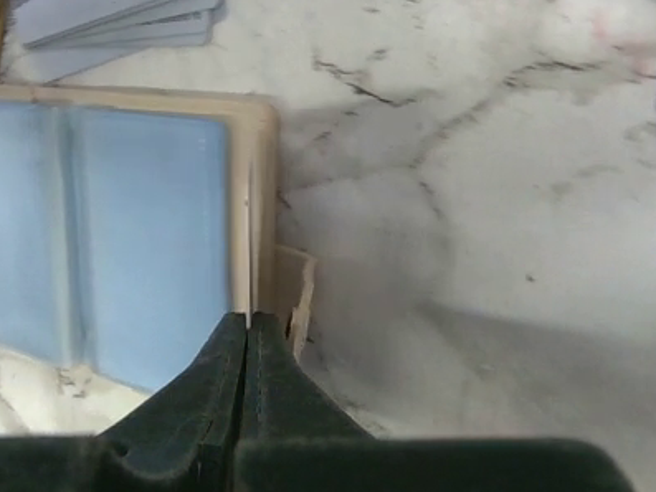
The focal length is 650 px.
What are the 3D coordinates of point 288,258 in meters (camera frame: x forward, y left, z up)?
(0.185, 0.012, -0.004)

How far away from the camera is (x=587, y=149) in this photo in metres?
0.142

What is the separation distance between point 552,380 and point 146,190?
126mm

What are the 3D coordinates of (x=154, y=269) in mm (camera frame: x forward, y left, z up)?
(203, 55, -8)

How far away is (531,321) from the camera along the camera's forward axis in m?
0.157

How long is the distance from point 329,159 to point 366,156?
0.035 ft

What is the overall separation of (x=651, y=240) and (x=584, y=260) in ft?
0.046

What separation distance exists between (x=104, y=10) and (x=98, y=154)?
0.044 meters

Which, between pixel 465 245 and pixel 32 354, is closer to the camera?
pixel 465 245

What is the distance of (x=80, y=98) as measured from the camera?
0.688 feet

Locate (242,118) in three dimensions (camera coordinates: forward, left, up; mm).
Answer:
(178, 24, 35)

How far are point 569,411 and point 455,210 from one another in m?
0.055

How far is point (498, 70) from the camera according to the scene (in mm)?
147

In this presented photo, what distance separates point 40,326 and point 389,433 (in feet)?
0.456

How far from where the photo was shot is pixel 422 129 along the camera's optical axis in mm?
159

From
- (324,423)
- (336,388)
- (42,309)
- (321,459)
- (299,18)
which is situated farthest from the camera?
(42,309)

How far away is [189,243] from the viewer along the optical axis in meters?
0.193

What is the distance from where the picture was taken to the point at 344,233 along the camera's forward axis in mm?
176

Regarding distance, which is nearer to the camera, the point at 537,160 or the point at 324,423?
the point at 324,423

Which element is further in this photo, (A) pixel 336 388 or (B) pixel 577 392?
(A) pixel 336 388

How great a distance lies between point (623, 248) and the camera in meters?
0.143

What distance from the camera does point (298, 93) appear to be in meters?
0.173

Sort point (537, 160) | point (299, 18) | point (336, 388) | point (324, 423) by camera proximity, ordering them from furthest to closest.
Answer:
point (336, 388), point (299, 18), point (537, 160), point (324, 423)
